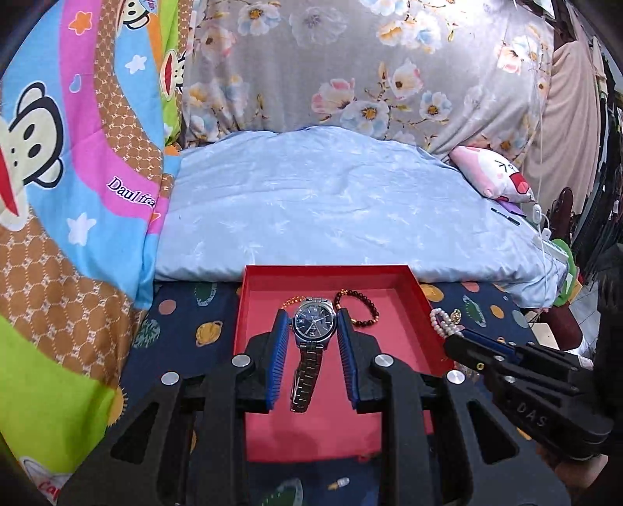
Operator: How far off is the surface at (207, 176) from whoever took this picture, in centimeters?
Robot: About 56.4 centimeters.
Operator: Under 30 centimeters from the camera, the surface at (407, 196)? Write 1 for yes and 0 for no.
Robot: 0
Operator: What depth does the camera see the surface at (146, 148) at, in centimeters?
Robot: About 42.1 centimeters.
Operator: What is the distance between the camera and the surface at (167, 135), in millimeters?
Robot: About 621 millimeters.
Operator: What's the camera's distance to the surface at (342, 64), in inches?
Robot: About 28.8 inches.
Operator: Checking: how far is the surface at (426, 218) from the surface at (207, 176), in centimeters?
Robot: About 56.3 centimeters.
